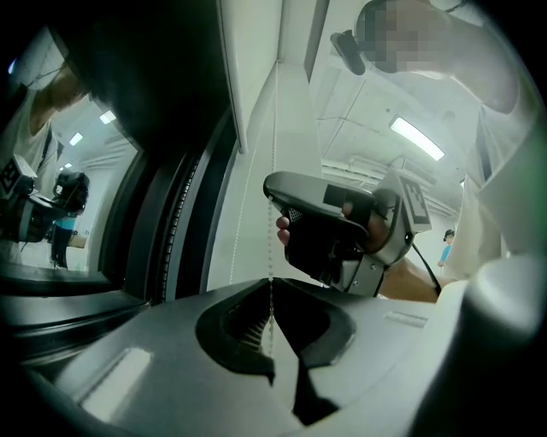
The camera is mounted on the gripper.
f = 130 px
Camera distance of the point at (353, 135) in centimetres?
151.8 centimetres
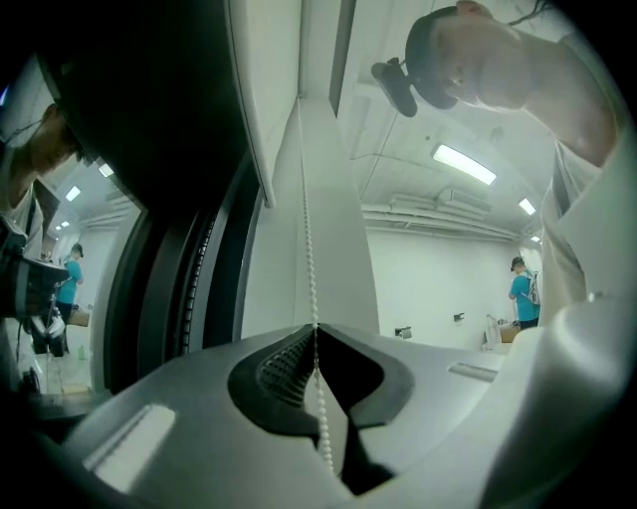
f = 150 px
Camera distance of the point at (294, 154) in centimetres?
41.0 centimetres
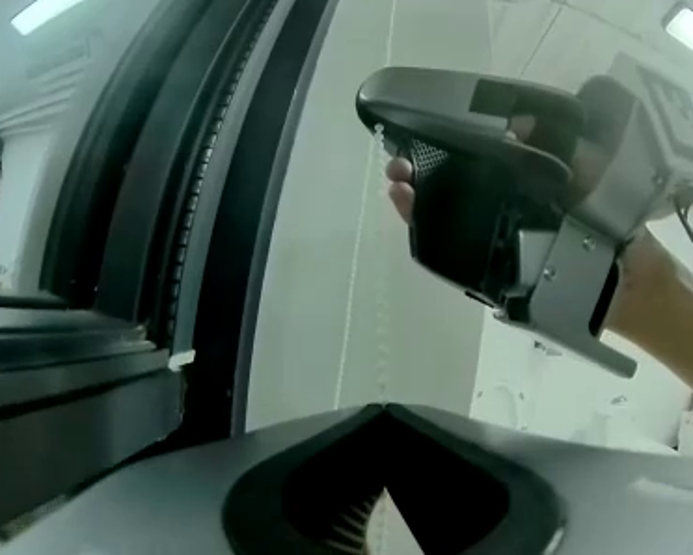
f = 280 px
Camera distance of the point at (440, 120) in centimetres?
10.6 centimetres
